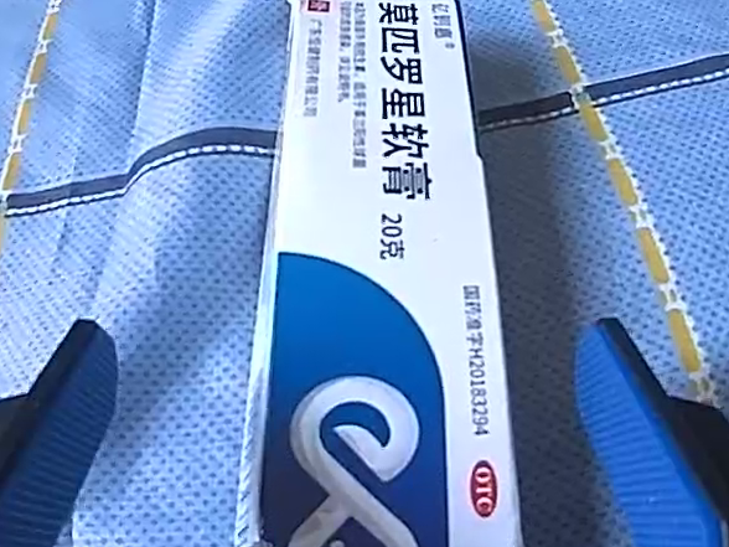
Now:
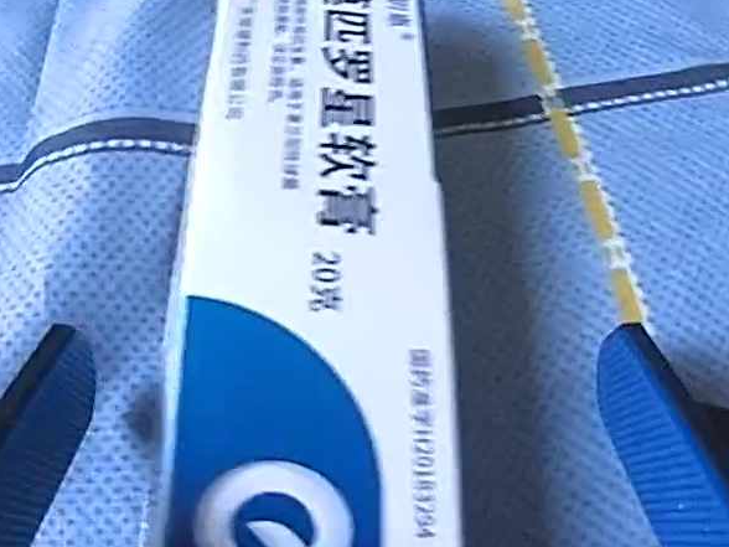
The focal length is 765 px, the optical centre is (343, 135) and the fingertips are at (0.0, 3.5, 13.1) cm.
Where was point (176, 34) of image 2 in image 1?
[255, 59]
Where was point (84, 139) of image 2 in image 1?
[183, 147]
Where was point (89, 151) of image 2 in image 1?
[188, 156]
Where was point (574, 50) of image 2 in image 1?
[598, 52]
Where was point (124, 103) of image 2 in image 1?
[216, 117]
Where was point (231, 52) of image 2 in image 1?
[304, 65]
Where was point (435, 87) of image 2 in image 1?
[478, 89]
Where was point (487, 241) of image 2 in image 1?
[528, 209]
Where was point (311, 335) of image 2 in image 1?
[380, 276]
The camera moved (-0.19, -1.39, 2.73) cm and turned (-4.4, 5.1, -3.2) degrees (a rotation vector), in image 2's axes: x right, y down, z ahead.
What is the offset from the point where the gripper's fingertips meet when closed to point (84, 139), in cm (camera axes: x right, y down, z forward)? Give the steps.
Match in image 1: (183, 147)
Lens distortion: small
With the camera's turn undone = (183, 147) rotated by (4.4, -5.1, 3.2) degrees = (111, 77)
Disparity in y = 77 - 139 = -62 px
Pixels from centre = 77 - 135 = -58 px
Depth = (focal length * move down - pixels from centre * move ahead) / disparity = (765 * (-1.39) - (-58) * 2.73) / (-62) = (-1063.35 - (-158.34)) / (-62) = -905.01 / (-62) = 14.6 cm
Right of the camera ≈ -5.1 cm
Down from the camera ≈ 0.1 cm
From the fingertips = (right, down, depth) - fingertips = (-5.1, 0.1, 14.6) - (0.0, 3.5, 13.1) = (-5.1, -3.4, 1.5) cm
Is that point where the fingertips would close? no
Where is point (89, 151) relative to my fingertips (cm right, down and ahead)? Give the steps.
Match in image 1: (188, 156)
Lens distortion: small
With the camera's turn undone = (188, 156) rotated by (4.4, -5.1, 3.2) degrees = (116, 86)
Disparity in y = 86 - 151 = -65 px
Pixels from centre = 86 - 135 = -49 px
Depth = (focal length * move down - pixels from centre * move ahead) / disparity = (765 * (-1.39) - (-49) * 2.73) / (-65) = (-1063.35 - (-133.77)) / (-65) = -929.58 / (-65) = 14.3 cm
Right of the camera ≈ -4.9 cm
Down from the camera ≈ 0.3 cm
From the fingertips = (right, down, depth) - fingertips = (-4.9, 0.3, 14.3) - (0.0, 3.5, 13.1) = (-4.9, -3.2, 1.2) cm
Is that point where the fingertips would close? no
